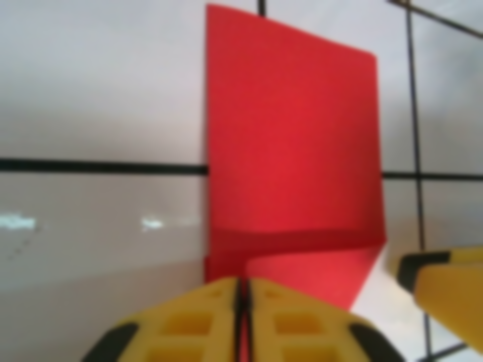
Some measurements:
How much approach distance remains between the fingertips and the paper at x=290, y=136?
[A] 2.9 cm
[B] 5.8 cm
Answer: B
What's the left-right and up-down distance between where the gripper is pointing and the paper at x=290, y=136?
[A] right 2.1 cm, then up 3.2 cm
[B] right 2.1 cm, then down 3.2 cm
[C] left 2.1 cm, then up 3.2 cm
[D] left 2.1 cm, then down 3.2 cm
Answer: A
